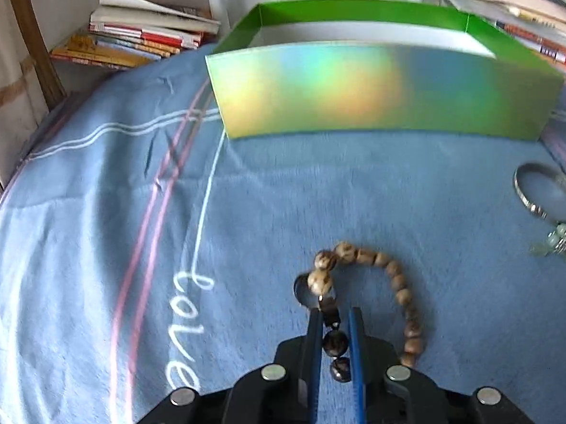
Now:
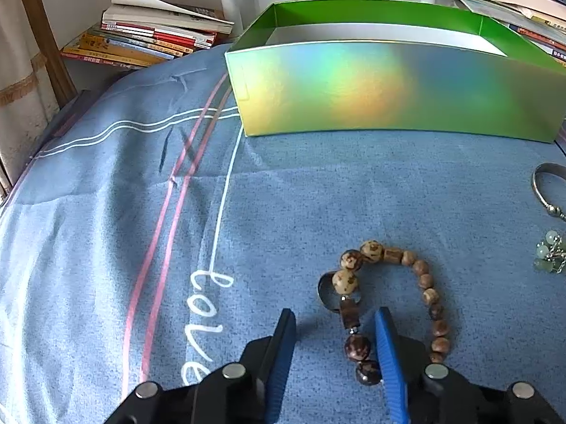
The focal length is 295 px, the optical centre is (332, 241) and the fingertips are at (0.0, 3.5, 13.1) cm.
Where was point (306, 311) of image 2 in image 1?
[283, 311]
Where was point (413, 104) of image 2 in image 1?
[395, 104]
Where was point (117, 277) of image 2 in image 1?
[105, 280]
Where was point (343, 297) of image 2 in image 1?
[321, 297]
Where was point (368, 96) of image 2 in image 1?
[351, 97]
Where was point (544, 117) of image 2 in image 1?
[530, 116]
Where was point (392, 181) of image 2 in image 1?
[370, 182]
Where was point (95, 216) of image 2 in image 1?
[83, 220]
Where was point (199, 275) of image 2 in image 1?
[182, 277]
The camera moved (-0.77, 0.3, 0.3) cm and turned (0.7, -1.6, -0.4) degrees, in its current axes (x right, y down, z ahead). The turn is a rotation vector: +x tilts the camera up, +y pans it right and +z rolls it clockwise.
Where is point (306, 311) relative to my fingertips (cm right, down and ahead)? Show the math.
In image 1: (283, 311)
Lens distortion: small
Without the rotation = (283, 311) rotated by (-0.7, 1.6, 0.4) degrees = (291, 314)
Shift in x = 291 - 306 = -15 px
Pixels from centre = 291 - 332 = -41 px
Depth = (focal length × move right - pixels from centre × move ahead) / shift = (295 × (-0.77) - (-41) × 0.3) / (-15) = (-227.15 - (-12.3)) / (-15) = -214.85 / (-15) = 14.3 cm
Right of the camera = (x - centre x) × depth / focal length = (306 - 332) × 14.3 / 295 = -1.3 cm
Down from the camera = (y - centre y) × depth / focal length = (311 - 241) × 14.3 / 295 = 3.4 cm
From the fingertips = (right, down, depth) - fingertips = (-1.3, 3.4, 14.3) - (0.0, 3.5, 13.1) = (-1.3, -0.1, 1.2) cm
If I closed now, would that point be between the fingertips? maybe
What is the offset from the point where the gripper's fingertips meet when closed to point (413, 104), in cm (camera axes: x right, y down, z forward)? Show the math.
In image 1: (395, 104)
Lens distortion: too large to triangulate
Depth by eye ≈ 18.8 cm
Right of the camera ≈ 5.7 cm
Down from the camera ≈ -9.8 cm
From the fingertips = (right, down, depth) - fingertips = (5.7, -9.8, 18.8) - (0.0, 3.5, 13.1) = (5.7, -13.3, 5.7) cm
If I closed now, would that point be between the fingertips? no
